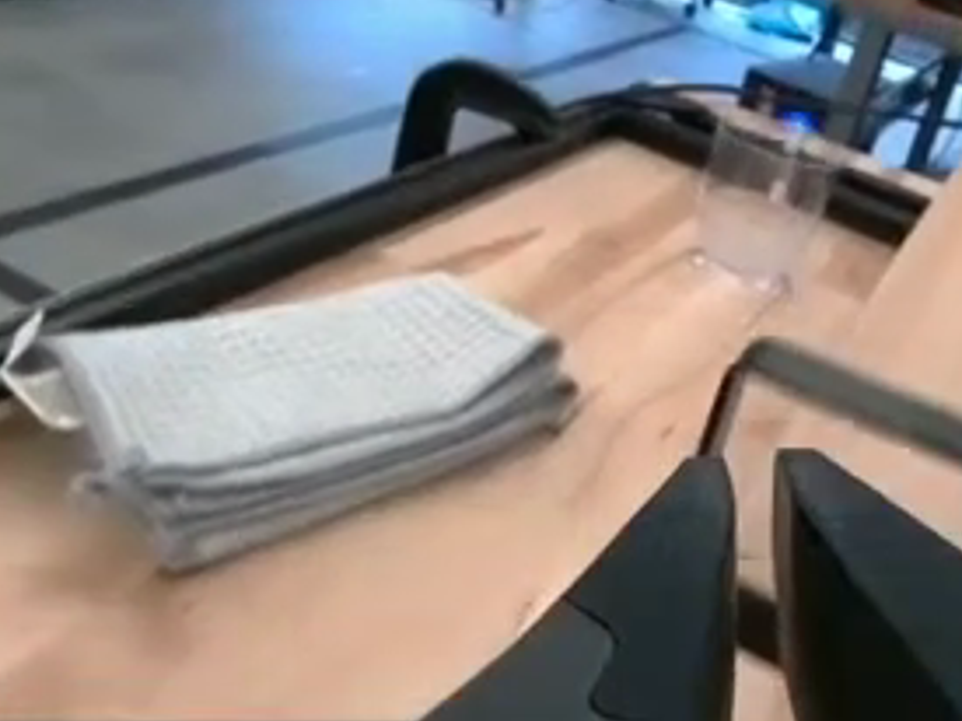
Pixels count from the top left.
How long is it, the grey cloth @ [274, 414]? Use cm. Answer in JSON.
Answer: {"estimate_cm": 17.4}
